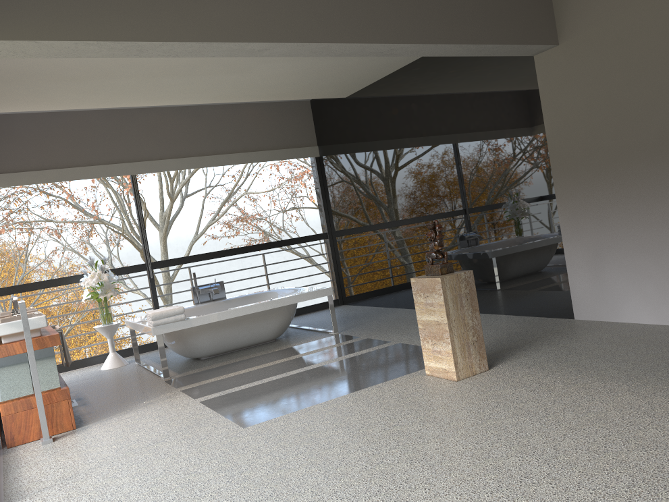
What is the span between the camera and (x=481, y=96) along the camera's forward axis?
18.9ft

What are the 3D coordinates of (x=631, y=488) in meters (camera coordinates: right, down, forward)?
(1.10, 0.88, 2.24)

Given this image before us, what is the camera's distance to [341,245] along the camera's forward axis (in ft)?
27.9

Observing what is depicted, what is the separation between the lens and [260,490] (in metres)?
2.77

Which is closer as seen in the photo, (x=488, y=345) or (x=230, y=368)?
(x=488, y=345)

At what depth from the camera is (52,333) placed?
173 inches

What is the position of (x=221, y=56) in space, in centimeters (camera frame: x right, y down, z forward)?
(-71, -122, 374)

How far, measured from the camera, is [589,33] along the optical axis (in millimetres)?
4671

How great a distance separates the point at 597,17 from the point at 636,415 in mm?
3133

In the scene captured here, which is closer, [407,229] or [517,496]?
[517,496]

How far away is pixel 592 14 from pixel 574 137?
0.95m

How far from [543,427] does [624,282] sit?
231 centimetres

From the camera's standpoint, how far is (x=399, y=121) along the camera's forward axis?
6893mm

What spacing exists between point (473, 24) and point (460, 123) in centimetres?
166

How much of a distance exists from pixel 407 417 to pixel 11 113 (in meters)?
5.79

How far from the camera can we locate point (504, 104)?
552 cm

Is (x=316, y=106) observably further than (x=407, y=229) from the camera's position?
Yes

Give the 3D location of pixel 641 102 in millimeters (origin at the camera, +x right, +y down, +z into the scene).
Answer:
(2259, -1095, 4409)

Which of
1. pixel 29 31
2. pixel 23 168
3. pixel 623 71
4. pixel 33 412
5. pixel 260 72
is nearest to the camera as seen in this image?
pixel 29 31

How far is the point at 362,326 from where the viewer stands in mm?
6631

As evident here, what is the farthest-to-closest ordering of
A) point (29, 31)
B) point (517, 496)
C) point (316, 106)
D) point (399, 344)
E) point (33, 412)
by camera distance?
point (316, 106), point (399, 344), point (33, 412), point (29, 31), point (517, 496)

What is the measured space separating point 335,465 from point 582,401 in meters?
1.37

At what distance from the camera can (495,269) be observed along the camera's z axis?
19.6 ft
